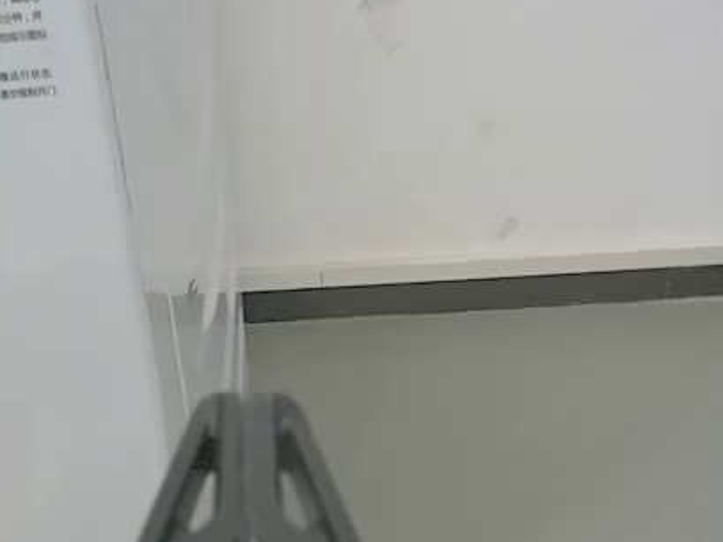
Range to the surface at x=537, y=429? The distance between the lens and the surface at x=537, y=429 is 89.8 cm.
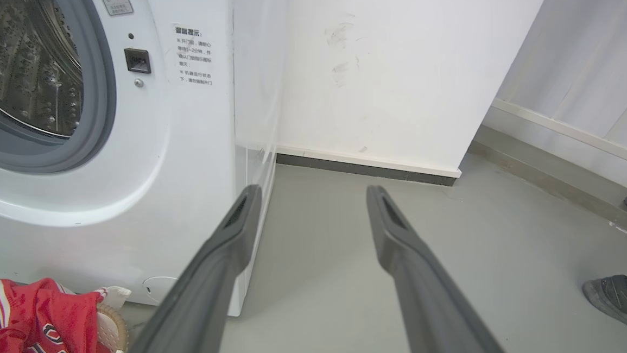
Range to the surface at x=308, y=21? The distance between the lens and the surface at x=308, y=21 is 76.8 cm.
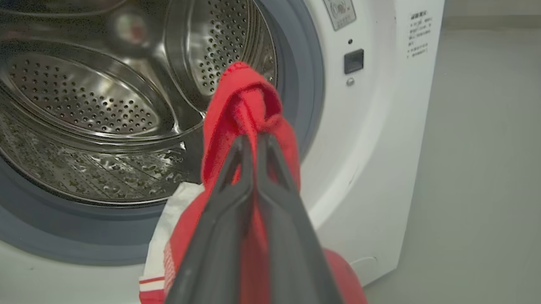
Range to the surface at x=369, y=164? The distance between the lens and the surface at x=369, y=164 is 39.9 cm.
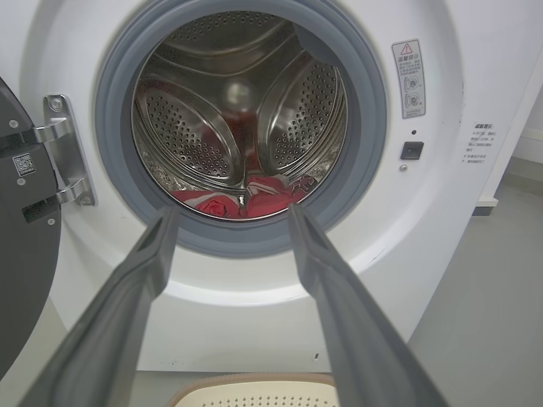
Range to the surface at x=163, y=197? The distance between the lens and the surface at x=163, y=197 is 42.6 cm.
